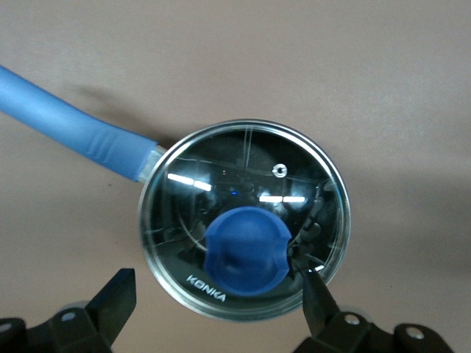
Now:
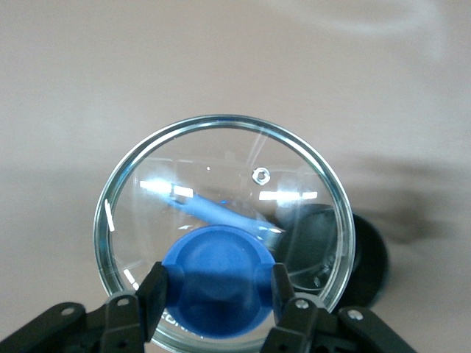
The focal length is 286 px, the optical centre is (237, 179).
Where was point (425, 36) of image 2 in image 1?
out of view
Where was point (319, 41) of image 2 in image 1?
out of view
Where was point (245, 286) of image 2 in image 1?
moved
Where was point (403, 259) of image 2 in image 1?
[378, 227]
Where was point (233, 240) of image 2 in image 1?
moved
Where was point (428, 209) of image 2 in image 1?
[427, 154]
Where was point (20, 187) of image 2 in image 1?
out of view
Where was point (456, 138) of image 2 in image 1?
out of view
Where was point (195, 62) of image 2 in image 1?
out of view
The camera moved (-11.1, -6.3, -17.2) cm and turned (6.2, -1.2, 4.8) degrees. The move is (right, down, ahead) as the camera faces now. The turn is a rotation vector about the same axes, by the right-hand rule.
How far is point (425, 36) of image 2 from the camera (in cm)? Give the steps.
In image 1: out of view, so can't triangulate
Estimated depth ~ 45.7 cm
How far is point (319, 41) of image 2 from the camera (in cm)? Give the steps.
In image 1: out of view, so can't triangulate
Estimated depth ~ 45.9 cm
